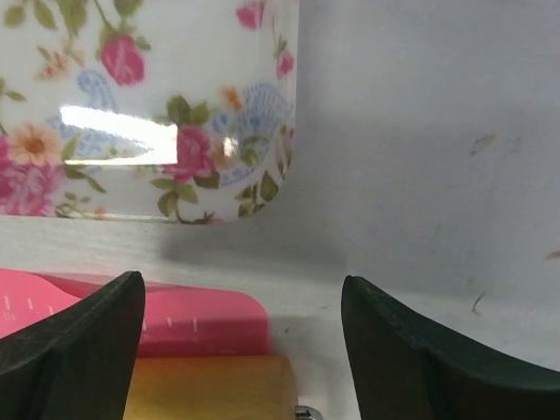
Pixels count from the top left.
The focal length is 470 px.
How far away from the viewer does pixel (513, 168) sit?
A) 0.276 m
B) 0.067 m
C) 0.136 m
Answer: C
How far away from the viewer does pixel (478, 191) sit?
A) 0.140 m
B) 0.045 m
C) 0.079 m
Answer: A
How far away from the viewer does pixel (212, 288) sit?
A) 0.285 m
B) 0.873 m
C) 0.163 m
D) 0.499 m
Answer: C
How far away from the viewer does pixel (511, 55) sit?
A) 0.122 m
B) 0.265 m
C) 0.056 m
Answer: A
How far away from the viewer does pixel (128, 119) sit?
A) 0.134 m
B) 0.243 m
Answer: A
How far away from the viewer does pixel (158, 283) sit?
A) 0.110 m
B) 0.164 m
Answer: B
